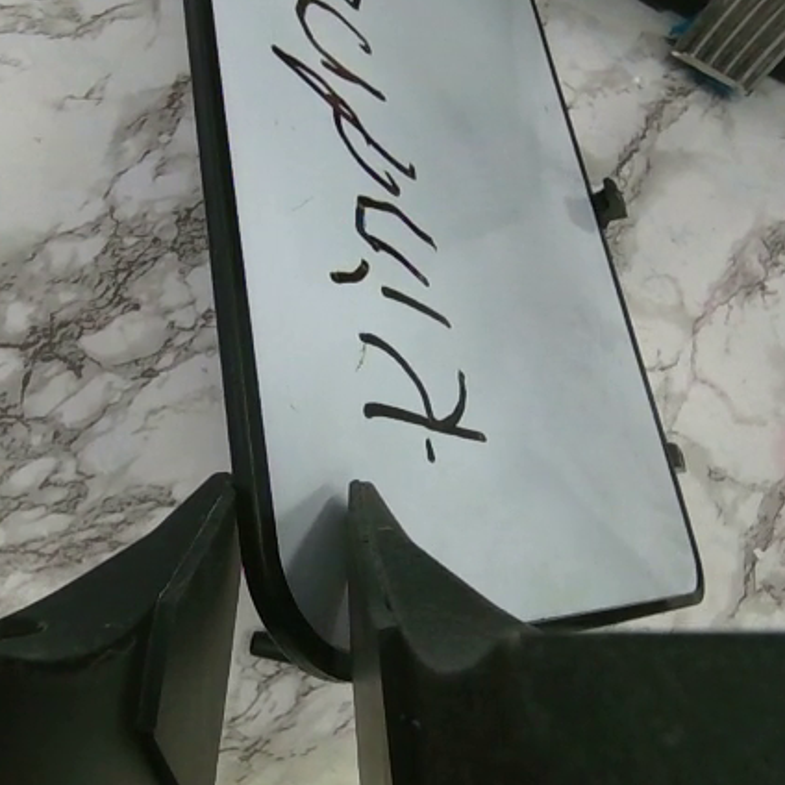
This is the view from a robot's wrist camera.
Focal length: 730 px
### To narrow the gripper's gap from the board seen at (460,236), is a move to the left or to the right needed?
right

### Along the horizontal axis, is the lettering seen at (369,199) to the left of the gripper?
No

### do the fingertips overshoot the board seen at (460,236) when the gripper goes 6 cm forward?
No

